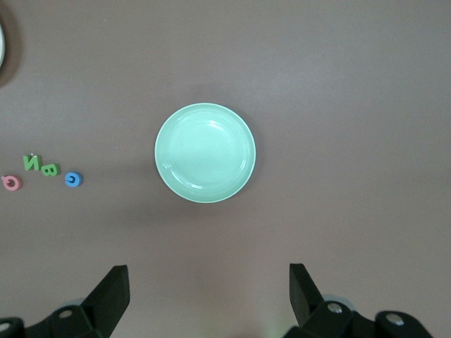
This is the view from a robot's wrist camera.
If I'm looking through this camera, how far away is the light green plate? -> Around 55.6 cm
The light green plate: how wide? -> Around 20.0 cm
